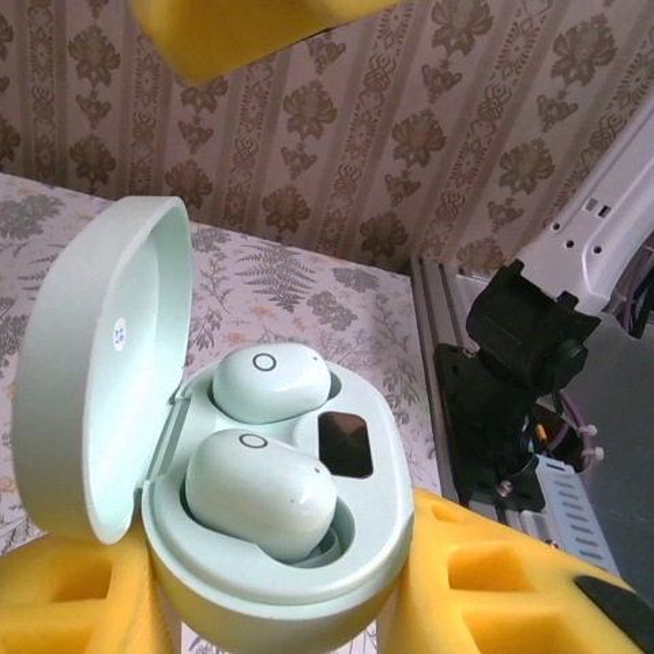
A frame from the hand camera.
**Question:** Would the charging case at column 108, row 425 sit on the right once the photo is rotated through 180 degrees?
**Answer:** yes

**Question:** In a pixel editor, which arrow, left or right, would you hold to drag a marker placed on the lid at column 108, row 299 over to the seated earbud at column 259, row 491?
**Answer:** right

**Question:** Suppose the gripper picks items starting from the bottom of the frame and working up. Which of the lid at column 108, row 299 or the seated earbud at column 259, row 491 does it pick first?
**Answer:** the seated earbud

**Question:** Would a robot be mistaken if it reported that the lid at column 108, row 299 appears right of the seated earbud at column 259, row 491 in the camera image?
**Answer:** yes

